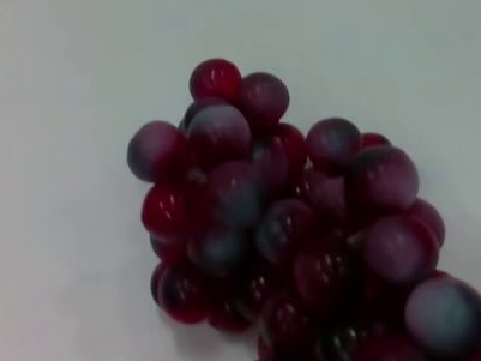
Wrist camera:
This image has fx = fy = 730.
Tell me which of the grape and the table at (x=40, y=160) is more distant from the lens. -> The table.
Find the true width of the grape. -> 1.2 cm.
